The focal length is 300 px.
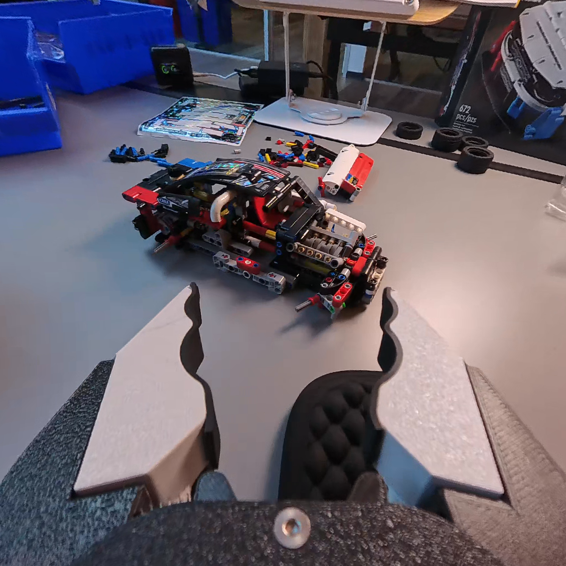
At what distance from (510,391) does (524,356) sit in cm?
3.9

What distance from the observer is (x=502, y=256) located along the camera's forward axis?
31.6 cm

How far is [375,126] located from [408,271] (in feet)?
1.236

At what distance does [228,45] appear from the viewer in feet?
14.882

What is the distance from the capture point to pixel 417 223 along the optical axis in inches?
14.07

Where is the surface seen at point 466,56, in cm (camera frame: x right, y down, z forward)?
(29.2, -35.4, 51.7)

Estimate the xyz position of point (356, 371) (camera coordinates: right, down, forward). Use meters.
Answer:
(0.050, 0.062, 0.200)

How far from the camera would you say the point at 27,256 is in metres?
0.299

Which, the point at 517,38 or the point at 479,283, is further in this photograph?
the point at 517,38

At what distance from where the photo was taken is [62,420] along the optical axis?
7.0cm

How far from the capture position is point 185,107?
60.0 centimetres

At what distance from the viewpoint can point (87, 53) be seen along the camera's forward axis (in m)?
0.610

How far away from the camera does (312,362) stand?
22.1 cm

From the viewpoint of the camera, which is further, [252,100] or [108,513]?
[252,100]

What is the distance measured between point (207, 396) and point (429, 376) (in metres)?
0.060

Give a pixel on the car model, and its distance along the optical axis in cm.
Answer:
[257,226], 28.8 cm

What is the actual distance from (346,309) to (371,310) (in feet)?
0.072

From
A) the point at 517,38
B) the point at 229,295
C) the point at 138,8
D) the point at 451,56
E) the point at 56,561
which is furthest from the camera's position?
the point at 451,56
